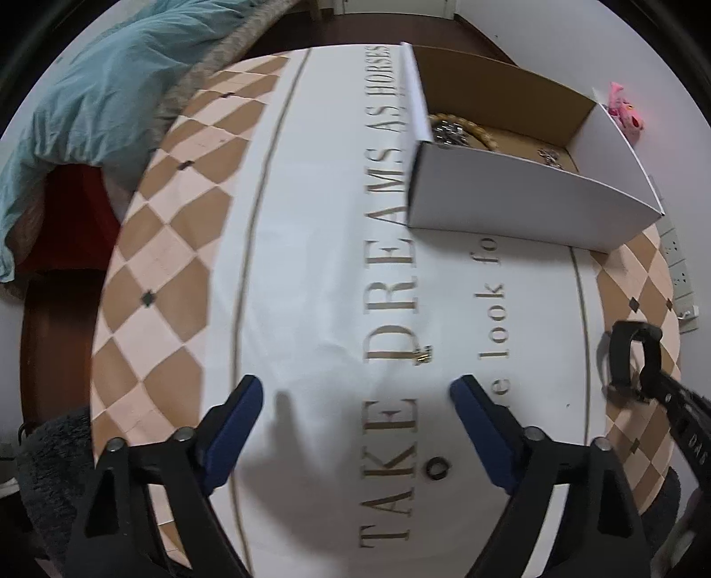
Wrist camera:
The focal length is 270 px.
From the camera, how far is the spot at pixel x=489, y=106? The depth is 16.0 cm.
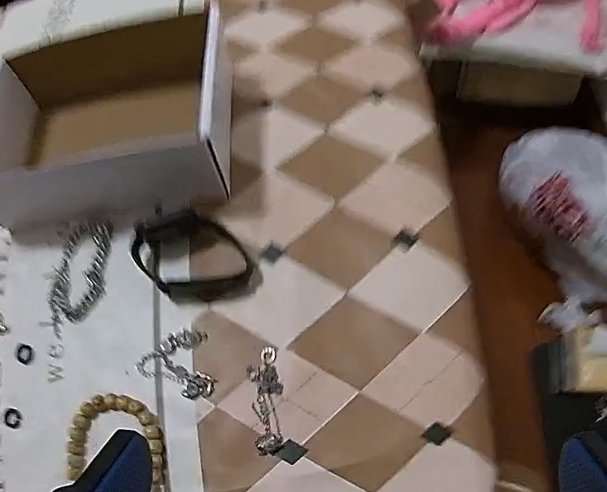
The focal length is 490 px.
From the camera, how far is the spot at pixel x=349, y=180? The depth is 32.2 cm.
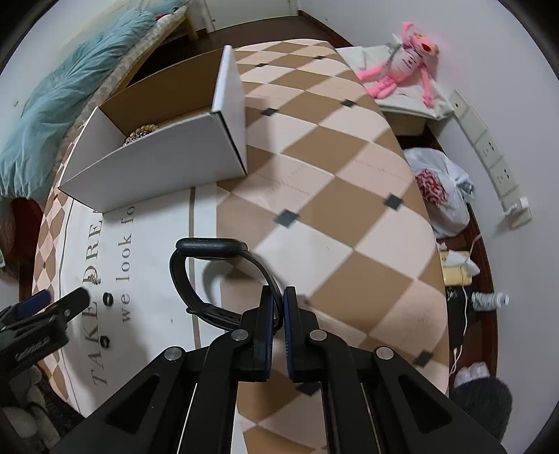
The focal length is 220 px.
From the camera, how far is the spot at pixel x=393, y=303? The depth is 12.6 cm.
